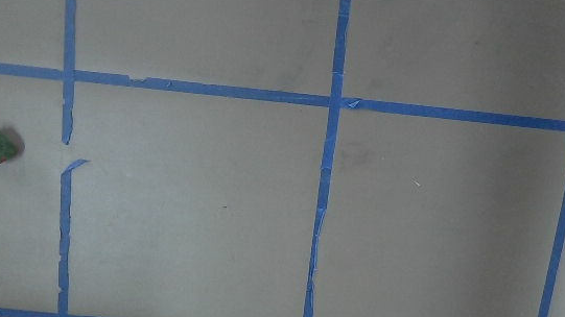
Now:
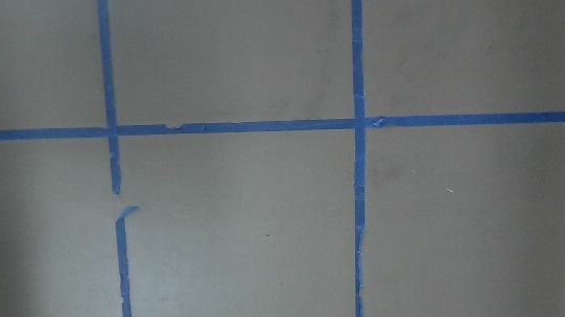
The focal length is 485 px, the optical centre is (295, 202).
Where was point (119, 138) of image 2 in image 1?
[75, 83]
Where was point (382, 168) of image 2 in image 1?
[352, 152]
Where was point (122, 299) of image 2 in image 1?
[60, 258]
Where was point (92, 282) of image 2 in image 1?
[29, 235]
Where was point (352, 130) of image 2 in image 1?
[326, 109]
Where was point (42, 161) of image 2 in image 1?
out of view
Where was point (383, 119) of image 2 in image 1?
[359, 101]
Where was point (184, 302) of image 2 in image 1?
[127, 268]
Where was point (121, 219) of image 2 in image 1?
[68, 172]
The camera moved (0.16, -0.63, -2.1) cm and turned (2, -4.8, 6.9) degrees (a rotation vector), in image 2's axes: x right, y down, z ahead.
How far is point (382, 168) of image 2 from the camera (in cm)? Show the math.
In image 1: (352, 152)
Lens distortion: small
Corrected for the turn = (352, 152) rotated by (-2, 4.8, -6.9) degrees = (388, 159)
Disparity in y = 159 - 168 = -9 px, too small to triangulate
Depth ≈ 47.1 cm
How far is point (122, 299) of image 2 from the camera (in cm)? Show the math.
In image 1: (60, 258)
Lens distortion: small
Corrected for the turn = (60, 258) rotated by (-2, 4.8, -6.9) degrees = (116, 298)
Disparity in x = 116 - 122 = -6 px, too small to triangulate
Depth ≈ 50.4 cm
